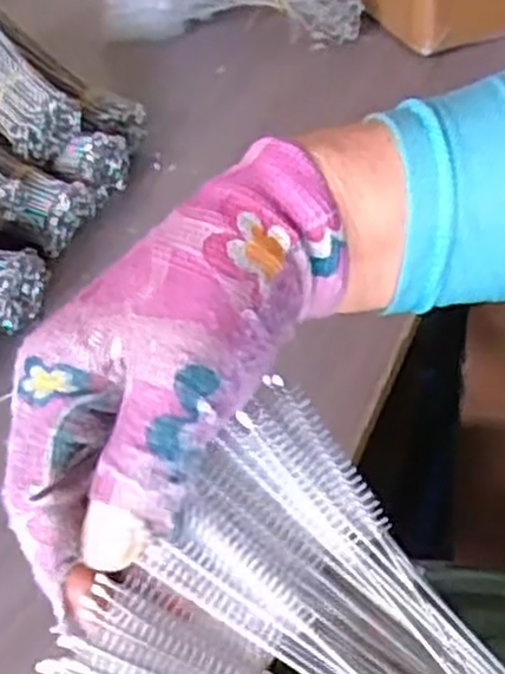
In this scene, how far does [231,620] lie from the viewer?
25.1 centimetres

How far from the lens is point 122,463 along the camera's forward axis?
0.745ft

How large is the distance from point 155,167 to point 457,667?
1.537ft

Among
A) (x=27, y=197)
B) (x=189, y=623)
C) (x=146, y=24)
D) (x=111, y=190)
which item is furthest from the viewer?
(x=146, y=24)

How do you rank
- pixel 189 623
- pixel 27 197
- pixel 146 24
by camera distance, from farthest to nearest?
pixel 146 24, pixel 27 197, pixel 189 623

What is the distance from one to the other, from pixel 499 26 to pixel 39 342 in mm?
619

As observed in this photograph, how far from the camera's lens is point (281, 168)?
0.264 meters

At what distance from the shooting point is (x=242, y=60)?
0.775 meters

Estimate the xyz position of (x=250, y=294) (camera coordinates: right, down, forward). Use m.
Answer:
(-0.001, -0.011, 0.246)

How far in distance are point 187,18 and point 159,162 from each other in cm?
20.2

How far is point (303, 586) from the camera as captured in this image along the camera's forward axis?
0.271m

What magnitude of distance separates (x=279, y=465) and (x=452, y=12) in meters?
0.565

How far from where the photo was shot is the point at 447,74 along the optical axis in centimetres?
74.5

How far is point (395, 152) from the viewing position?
27.5cm

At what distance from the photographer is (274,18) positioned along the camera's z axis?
786 mm

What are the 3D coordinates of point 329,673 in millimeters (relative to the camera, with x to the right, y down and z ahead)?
(23, 100, 256)

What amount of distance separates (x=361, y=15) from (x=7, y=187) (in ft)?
1.182

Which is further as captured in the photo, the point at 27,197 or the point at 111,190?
the point at 111,190

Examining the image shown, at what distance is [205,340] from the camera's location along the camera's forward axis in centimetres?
23.3

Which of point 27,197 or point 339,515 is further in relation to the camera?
point 27,197

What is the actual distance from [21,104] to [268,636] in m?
0.445

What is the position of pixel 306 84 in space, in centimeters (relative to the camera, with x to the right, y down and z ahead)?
(4.3, -20.6, 76.3)
